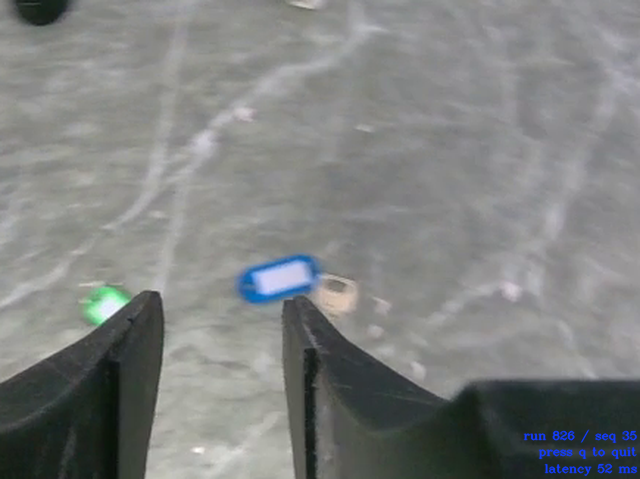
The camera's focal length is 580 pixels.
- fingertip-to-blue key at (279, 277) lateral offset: 2.2 centimetres right.
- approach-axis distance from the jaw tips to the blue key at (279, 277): 11.2 centimetres.
